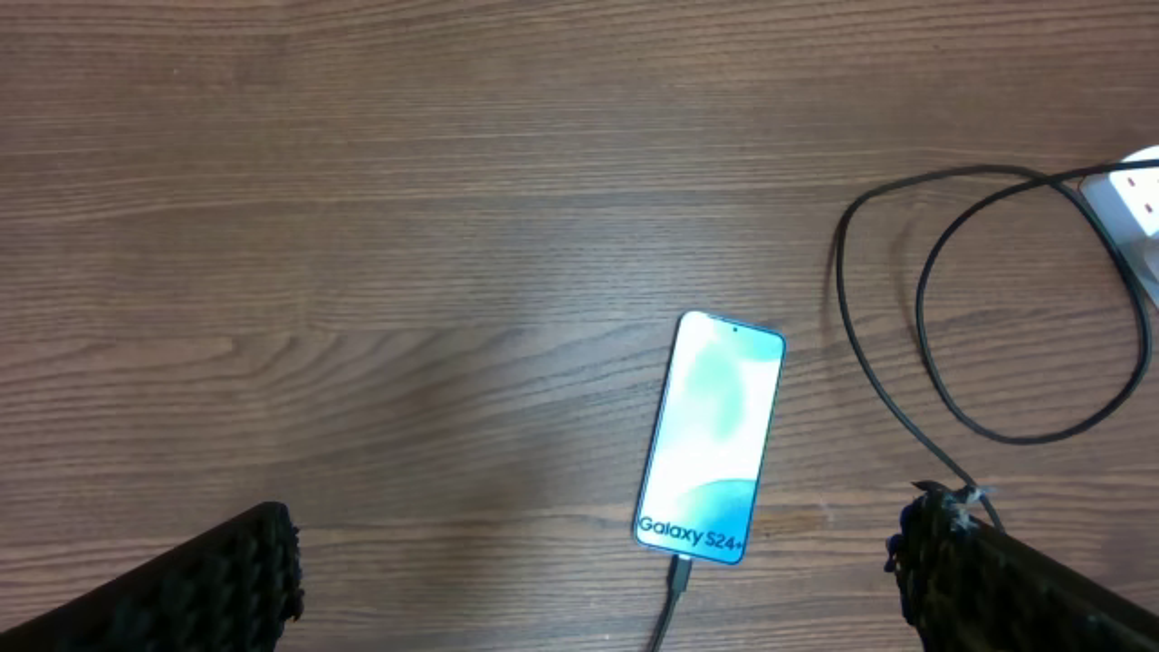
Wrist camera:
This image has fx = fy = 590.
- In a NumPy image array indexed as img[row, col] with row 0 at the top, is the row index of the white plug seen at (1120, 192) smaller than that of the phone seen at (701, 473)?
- yes
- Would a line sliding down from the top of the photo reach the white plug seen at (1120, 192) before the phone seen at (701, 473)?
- yes
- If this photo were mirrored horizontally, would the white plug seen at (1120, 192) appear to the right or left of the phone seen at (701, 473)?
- left
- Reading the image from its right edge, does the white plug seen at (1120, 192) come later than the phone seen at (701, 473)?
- no
